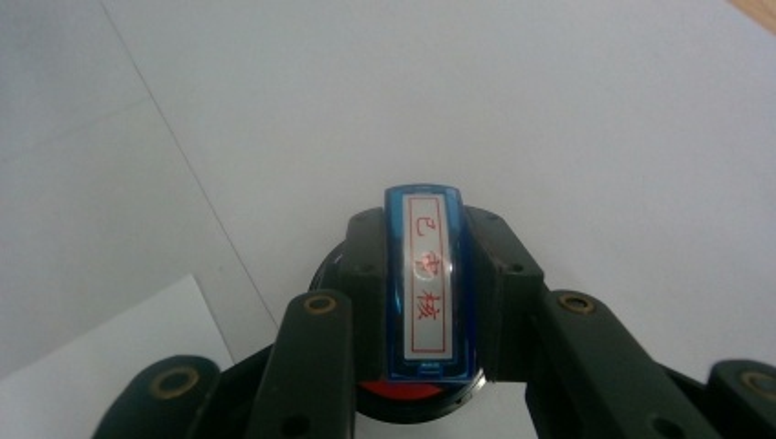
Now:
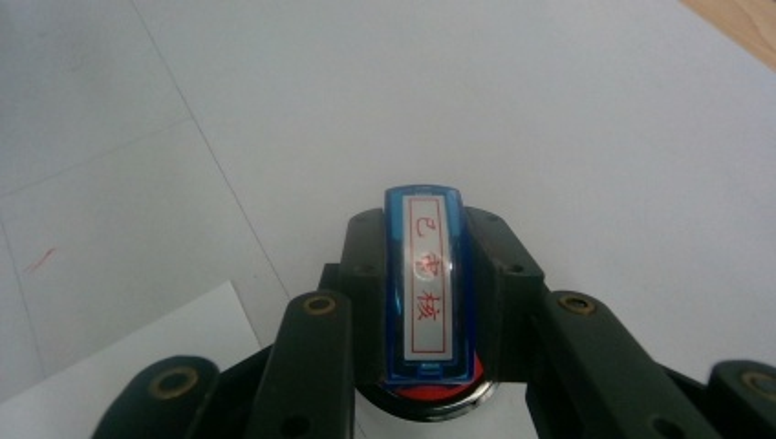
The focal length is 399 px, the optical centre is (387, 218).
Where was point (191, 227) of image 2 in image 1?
[154, 217]
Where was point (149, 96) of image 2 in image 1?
[108, 76]
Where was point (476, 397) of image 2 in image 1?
[461, 396]
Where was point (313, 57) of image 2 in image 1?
[287, 33]
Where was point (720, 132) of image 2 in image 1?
[720, 107]
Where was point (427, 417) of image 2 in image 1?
[407, 419]
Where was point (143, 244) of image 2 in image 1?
[102, 236]
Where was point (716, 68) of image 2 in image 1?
[716, 39]
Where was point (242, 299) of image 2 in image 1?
[209, 293]
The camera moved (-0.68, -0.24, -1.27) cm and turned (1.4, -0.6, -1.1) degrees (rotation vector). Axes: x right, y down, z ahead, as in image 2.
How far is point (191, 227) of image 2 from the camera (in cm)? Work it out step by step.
Match in image 1: (154, 217)
Lens distortion: small
Corrected for the turn = (154, 217) rotated by (-1.4, 0.6, 1.1) degrees = (160, 222)
Parallax in x = 160 - 191 = -31 px
Pixels from centre = 160 - 387 = -227 px
Depth = (focal length * move right - pixels from centre * move ahead) / parallax = (399 * (-0.68) - (-227) * (-1.27)) / (-31) = (-271.32 - 288.29) / (-31) = -559.61 / (-31) = 18.1 cm
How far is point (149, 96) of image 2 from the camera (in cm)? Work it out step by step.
Match in image 1: (108, 76)
Lens distortion: small
Corrected for the turn = (108, 76) rotated by (-1.4, 0.6, 1.1) degrees = (119, 83)
Parallax in x = 119 - 149 = -30 px
Pixels from centre = 119 - 387 = -268 px
Depth = (focal length * move right - pixels from centre * move ahead) / parallax = (399 * (-0.68) - (-268) * (-1.27)) / (-30) = (-271.32 - 340.36) / (-30) = -611.68 / (-30) = 20.4 cm
